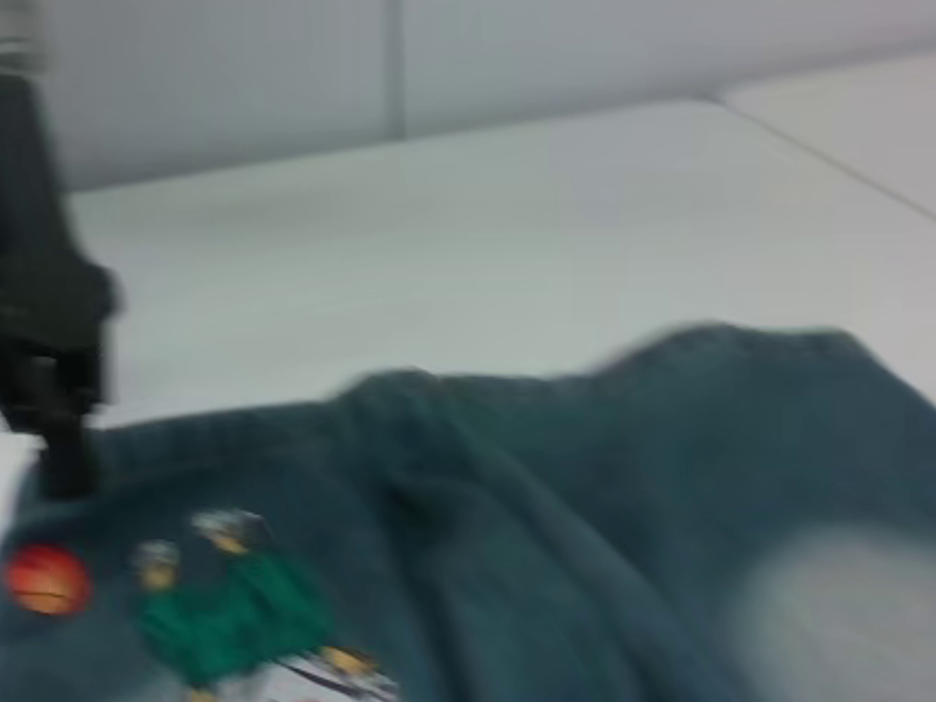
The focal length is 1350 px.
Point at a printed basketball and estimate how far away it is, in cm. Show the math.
Position in the image: (45, 582)
Edges: (3, 579), (90, 579)
Size in the image = 90 - 3 = 87 px
True size ≈ 2.7 cm
Depth = focal length · true size / size in the image = 1350 · 2.7 / 87 = 41.9 cm
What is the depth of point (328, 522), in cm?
44.5
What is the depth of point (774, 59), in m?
0.84
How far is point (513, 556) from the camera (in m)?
0.39
